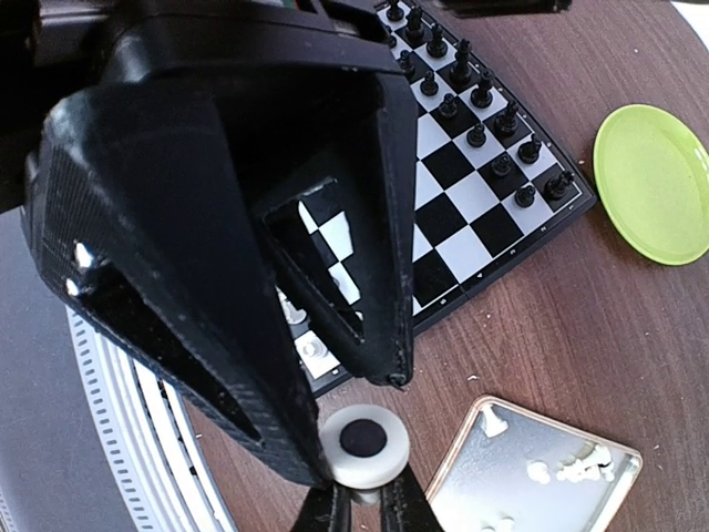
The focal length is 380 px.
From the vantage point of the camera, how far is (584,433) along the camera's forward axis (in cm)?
24.0

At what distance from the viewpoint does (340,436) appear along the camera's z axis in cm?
7.4

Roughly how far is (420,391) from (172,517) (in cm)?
28.1

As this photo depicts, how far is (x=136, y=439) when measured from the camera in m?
0.301

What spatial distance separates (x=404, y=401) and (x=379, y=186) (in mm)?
234

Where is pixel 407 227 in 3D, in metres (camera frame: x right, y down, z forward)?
(0.011, -0.008, 0.086)

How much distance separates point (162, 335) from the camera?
2.86 inches

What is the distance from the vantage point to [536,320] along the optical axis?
270mm

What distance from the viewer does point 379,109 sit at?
0.245 feet

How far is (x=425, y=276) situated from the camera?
0.894 ft

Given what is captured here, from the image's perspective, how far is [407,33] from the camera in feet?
0.999

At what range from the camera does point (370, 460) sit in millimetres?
70

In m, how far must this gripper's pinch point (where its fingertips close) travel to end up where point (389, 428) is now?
0.026

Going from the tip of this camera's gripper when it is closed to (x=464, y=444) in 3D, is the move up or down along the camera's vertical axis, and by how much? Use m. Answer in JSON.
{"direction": "down", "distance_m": 0.087}

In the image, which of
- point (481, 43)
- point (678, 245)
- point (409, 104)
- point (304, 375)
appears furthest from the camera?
point (481, 43)

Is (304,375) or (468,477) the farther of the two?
(468,477)

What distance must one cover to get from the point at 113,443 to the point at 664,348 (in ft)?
1.764

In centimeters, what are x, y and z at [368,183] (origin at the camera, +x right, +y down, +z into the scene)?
(0.2, -1.8, 8.2)

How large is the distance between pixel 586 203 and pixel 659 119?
135 millimetres

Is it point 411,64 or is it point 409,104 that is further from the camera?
point 411,64

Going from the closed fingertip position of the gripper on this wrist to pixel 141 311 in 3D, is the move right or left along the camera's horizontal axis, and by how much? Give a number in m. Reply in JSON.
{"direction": "left", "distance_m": 0.049}

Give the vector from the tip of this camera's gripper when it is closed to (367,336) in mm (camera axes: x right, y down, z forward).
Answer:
(0, -35, 5)

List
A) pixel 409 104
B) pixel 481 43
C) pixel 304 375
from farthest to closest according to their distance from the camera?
pixel 481 43, pixel 409 104, pixel 304 375

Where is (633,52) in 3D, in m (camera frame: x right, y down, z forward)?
(0.296, -0.228, 0.288)

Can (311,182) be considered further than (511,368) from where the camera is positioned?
No

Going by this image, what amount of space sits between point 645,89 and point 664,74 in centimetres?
4.5

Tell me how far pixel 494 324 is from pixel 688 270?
0.201 m
